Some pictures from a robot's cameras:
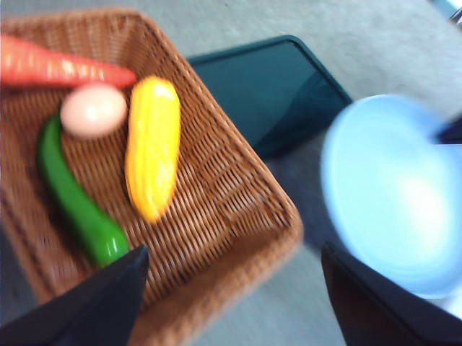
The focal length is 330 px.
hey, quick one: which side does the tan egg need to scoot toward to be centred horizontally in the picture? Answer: right
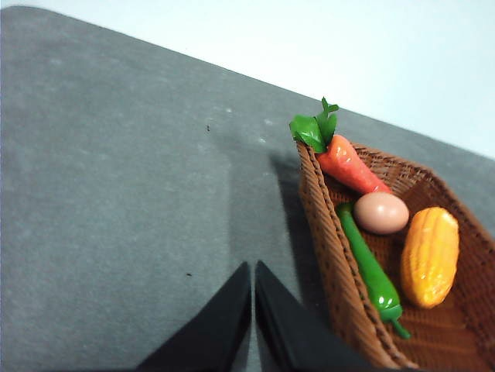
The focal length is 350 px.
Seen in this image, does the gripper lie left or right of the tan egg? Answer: left
